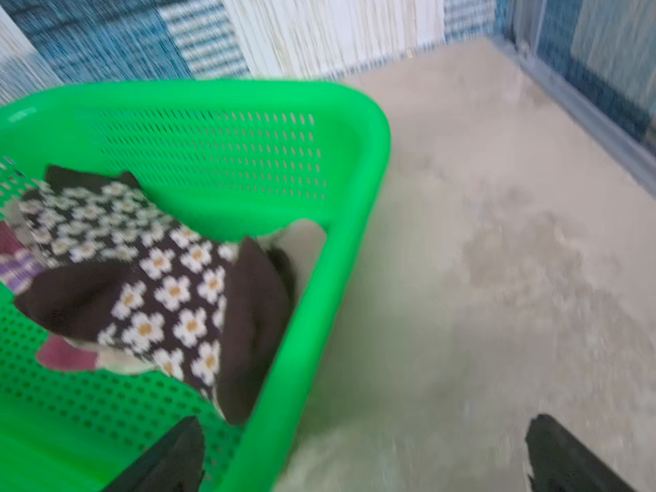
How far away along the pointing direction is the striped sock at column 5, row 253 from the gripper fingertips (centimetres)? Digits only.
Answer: 17
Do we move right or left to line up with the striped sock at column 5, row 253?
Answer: left
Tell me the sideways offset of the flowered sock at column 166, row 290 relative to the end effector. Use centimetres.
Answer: 12 left
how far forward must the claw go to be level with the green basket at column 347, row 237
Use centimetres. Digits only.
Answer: 8
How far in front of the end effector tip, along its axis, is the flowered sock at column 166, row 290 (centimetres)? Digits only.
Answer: 11
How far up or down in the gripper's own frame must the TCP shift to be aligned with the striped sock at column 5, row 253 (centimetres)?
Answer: 4 down
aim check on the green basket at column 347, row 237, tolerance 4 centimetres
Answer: Yes
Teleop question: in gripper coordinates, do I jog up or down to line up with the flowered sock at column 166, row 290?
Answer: down
